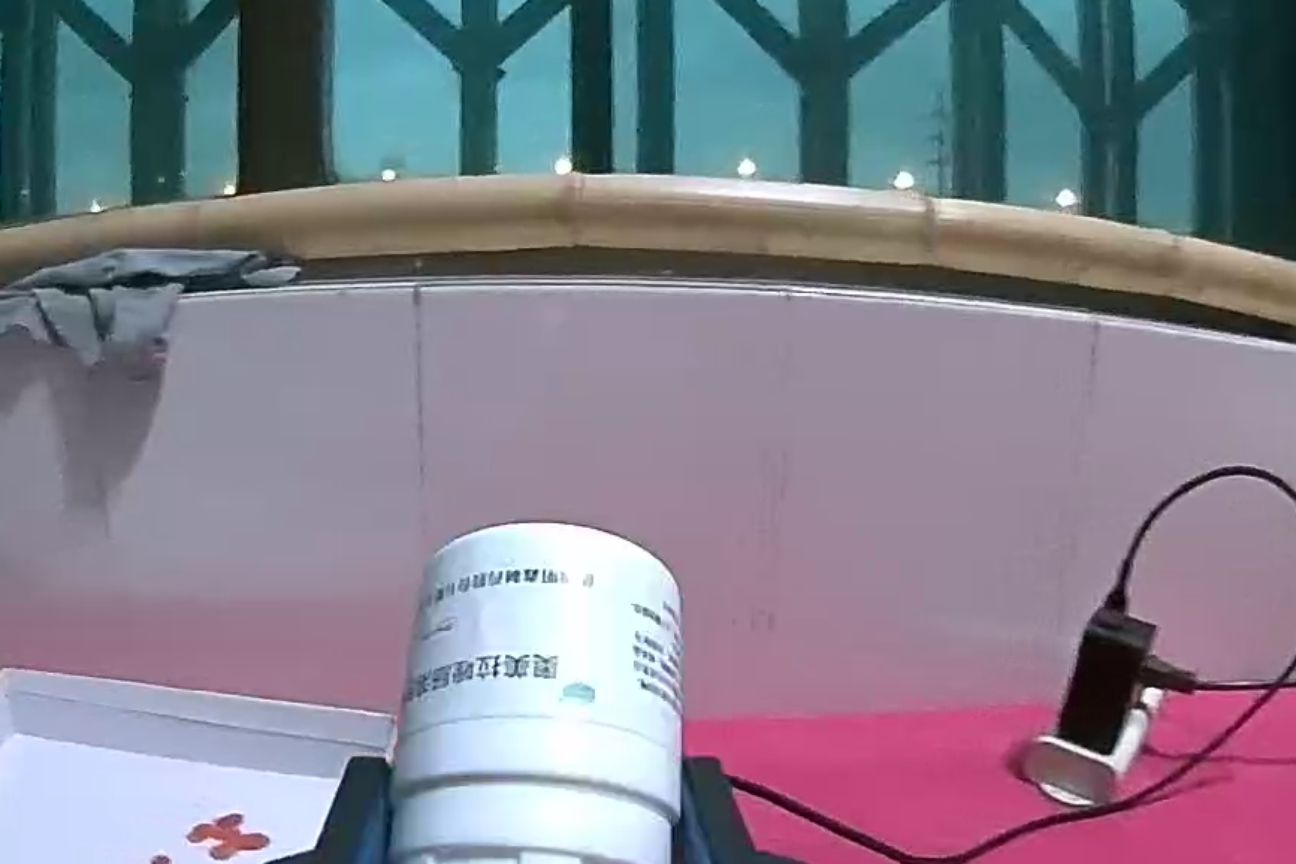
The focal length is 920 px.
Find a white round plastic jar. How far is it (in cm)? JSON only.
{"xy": [537, 769], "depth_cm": 9.9}
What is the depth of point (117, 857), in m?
0.387
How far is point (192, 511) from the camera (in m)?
0.506
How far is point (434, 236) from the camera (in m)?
0.491
